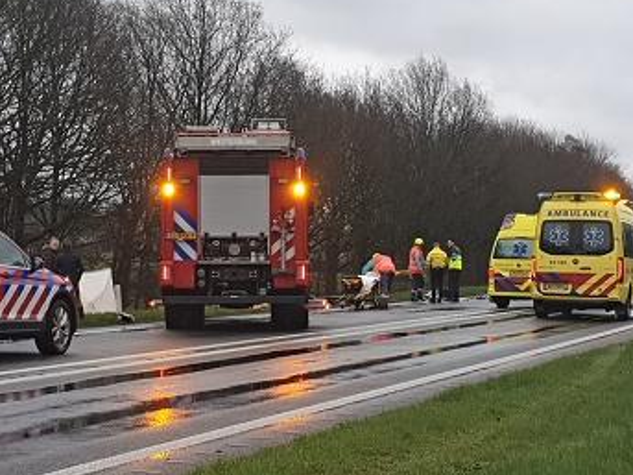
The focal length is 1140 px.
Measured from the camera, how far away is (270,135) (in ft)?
68.2

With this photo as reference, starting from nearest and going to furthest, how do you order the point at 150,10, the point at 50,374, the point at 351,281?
the point at 50,374 → the point at 351,281 → the point at 150,10

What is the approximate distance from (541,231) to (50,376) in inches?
637

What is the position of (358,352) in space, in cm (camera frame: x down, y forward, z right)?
(165, 1659, 61)

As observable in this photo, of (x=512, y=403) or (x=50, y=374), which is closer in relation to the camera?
(x=512, y=403)

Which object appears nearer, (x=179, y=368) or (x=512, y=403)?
(x=512, y=403)

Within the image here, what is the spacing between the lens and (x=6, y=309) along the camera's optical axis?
14286mm

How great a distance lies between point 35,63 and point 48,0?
6.18ft

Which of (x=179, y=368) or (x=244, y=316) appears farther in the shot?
(x=244, y=316)

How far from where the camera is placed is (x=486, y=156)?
77.2 metres

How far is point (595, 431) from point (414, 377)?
468 cm

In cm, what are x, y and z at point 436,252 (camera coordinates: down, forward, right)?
(44, 3436, 356)

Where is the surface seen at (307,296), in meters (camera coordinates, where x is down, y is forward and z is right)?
(1.08, 20.88, -0.17)

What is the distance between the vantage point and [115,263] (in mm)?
43810

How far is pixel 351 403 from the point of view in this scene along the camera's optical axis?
10935 millimetres

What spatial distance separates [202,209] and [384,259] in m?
12.7

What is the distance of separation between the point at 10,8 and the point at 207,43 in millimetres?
22450

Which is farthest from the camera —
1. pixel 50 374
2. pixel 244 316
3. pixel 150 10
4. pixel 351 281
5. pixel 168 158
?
pixel 150 10

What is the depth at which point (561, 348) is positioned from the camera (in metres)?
18.1

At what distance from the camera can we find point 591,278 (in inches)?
1024

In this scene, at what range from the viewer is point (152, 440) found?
8.49 metres

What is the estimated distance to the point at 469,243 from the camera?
7324cm

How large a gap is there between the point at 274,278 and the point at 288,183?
68.7 inches
